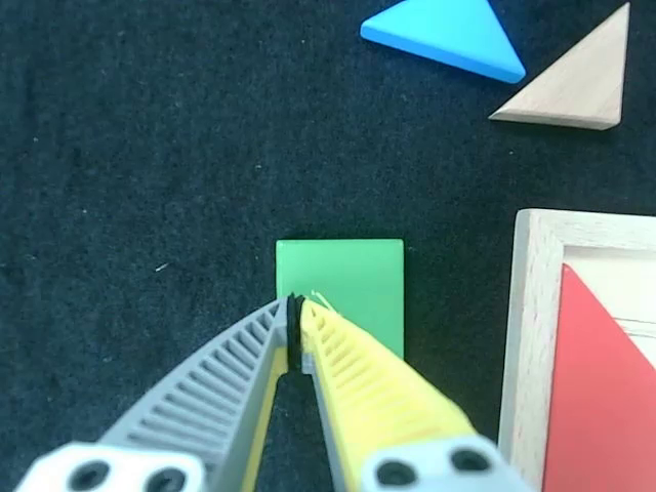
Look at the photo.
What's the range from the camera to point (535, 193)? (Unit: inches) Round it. Its depth is about 5 in.
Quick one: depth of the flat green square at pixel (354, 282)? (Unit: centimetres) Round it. I'd estimate 13 cm.
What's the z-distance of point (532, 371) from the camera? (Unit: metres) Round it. I'd say 0.13 m.
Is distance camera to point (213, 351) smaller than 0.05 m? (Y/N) N
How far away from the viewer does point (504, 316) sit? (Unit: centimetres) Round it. Point (504, 316) sits about 14 cm away.
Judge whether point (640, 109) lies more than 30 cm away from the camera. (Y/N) N
